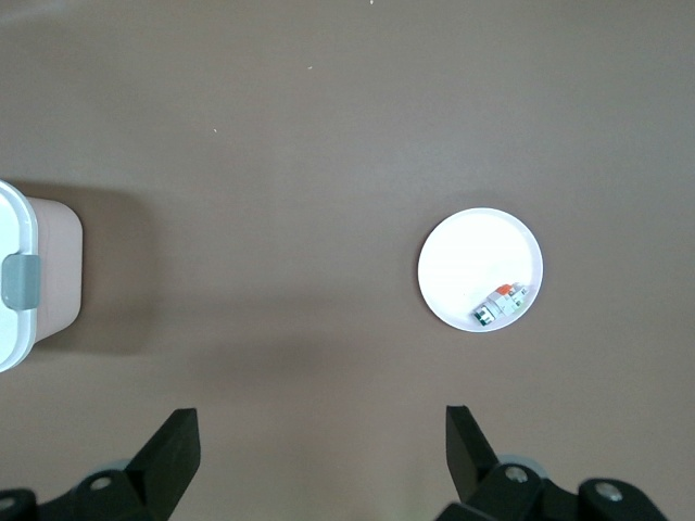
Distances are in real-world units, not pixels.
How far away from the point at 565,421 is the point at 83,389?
2.505 feet

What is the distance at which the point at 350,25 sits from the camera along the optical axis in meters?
0.60

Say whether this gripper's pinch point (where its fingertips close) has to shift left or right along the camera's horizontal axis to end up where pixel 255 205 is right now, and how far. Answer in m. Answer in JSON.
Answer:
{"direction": "left", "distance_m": 0.131}

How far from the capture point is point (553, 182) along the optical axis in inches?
24.60

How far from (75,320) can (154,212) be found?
21.3cm

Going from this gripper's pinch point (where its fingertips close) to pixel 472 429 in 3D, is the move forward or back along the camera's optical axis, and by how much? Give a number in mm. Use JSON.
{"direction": "back", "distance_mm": 35}

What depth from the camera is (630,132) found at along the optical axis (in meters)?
0.62

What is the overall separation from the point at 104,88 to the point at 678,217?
87.8cm

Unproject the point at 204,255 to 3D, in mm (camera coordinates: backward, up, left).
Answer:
(-638, 10, 221)

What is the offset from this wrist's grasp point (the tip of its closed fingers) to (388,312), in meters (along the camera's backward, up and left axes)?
(-0.480, -0.016, -0.069)

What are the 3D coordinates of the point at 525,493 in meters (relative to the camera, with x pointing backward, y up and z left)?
(-0.097, -0.054, -0.041)

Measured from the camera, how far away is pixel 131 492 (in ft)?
0.33

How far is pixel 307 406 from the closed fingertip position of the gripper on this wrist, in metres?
0.53

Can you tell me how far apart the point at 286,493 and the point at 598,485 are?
677 millimetres

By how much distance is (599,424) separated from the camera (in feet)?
2.16

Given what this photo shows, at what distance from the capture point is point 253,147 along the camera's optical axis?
0.62m

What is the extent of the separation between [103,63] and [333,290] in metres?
0.48

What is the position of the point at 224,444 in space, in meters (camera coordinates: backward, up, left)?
(-0.665, -0.290, 0.200)

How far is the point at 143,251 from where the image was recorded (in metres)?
0.64

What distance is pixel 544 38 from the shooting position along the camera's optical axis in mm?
606

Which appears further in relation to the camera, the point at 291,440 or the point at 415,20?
the point at 291,440

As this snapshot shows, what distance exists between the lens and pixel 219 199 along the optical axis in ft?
2.07

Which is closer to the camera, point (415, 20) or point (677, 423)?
point (415, 20)

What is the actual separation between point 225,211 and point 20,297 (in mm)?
273
